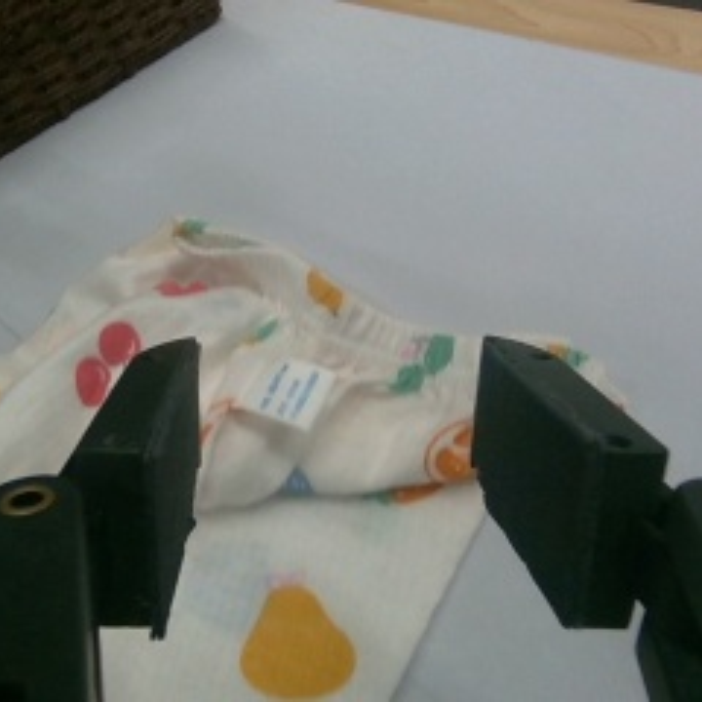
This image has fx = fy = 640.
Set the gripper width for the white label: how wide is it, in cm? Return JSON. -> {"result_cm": 2.2}
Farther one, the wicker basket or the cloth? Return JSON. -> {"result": "wicker basket"}
